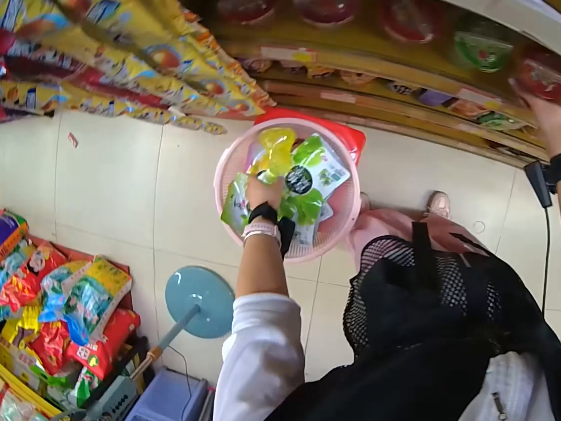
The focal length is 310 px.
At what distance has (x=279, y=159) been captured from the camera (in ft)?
2.169

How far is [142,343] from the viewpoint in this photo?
55.73 inches

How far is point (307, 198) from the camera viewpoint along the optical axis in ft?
2.198

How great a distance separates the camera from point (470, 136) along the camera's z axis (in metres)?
0.912

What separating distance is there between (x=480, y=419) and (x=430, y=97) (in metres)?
0.668

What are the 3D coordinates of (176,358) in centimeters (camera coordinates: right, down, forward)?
(-60.8, 77.9, 146.5)

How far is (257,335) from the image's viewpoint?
287mm

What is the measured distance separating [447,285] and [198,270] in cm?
130.9

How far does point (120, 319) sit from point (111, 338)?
0.121 meters

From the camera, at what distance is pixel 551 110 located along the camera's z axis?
0.287 m

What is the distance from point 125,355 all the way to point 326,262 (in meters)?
1.125

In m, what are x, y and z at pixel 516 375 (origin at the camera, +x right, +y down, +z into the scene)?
(0.148, 0.107, 0.130)

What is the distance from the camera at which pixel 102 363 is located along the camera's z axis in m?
1.105

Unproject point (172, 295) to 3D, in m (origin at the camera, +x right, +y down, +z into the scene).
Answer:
(-0.554, 0.404, 1.412)

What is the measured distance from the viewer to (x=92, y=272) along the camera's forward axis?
1.235 metres

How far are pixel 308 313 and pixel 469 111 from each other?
41.04 inches

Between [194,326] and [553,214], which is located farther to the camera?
[194,326]

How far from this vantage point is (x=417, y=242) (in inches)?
18.18

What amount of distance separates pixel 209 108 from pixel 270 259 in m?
0.234
